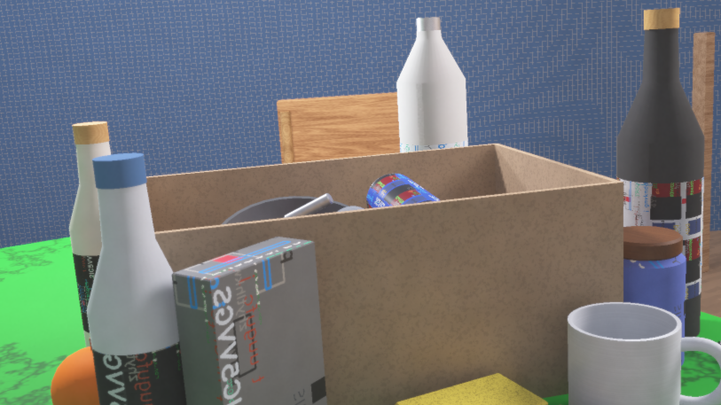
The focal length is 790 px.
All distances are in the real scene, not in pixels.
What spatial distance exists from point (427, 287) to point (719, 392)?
0.717ft

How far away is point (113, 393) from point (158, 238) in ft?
0.362

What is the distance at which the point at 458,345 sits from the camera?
2.008 ft

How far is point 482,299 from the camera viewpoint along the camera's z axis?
60.9 cm

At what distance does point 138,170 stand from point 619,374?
349mm

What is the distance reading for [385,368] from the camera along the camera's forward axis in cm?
60.2

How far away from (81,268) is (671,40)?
0.567m

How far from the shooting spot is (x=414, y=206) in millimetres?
583

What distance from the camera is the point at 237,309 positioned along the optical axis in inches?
18.96

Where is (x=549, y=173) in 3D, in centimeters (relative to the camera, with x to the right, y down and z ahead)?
(17.5, -2.7, 73.3)

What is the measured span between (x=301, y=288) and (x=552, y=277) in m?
0.210

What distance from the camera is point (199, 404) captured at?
492mm

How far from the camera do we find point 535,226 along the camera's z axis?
60.7 centimetres

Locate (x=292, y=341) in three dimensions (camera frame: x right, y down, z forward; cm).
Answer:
(-4.5, 9.2, 52.5)

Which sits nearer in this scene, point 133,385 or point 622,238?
point 133,385

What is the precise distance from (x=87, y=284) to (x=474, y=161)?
412mm

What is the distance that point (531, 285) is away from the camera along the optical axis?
0.616 meters

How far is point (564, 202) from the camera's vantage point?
0.609 meters

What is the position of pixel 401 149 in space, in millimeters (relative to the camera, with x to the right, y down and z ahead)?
(53, -69, 1027)
